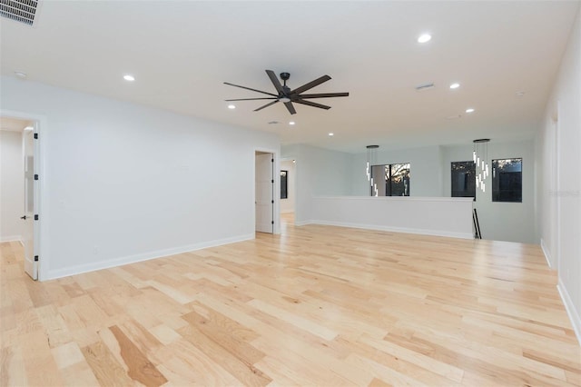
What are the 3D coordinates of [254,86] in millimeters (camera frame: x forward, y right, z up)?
(3951, -529, 1575)

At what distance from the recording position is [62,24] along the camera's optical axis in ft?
8.15

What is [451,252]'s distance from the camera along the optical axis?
5262 mm

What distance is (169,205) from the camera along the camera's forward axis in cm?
516

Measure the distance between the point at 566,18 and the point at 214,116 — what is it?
16.9ft

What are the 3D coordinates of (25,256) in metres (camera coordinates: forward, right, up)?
(4.18, -4.14, -0.99)

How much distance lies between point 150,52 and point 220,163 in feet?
10.5

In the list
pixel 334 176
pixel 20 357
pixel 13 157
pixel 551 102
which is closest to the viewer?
pixel 20 357

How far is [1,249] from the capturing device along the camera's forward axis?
5617mm

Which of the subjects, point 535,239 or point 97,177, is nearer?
point 97,177

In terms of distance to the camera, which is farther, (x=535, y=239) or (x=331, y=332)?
(x=535, y=239)

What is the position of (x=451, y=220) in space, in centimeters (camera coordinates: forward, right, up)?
(693, 417, -69)

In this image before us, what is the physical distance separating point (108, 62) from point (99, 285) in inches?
111

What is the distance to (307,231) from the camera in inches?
312

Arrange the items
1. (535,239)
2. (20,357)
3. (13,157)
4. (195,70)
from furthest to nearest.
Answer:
(535,239), (13,157), (195,70), (20,357)

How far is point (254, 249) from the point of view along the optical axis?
5.57m

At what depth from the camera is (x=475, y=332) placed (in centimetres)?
234

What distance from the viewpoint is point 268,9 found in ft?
7.45

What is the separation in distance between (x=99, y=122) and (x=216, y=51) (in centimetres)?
265

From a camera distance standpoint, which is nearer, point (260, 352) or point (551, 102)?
point (260, 352)

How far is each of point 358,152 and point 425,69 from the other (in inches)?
318

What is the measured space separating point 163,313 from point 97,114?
342cm

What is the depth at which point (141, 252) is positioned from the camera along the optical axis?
4.75 metres
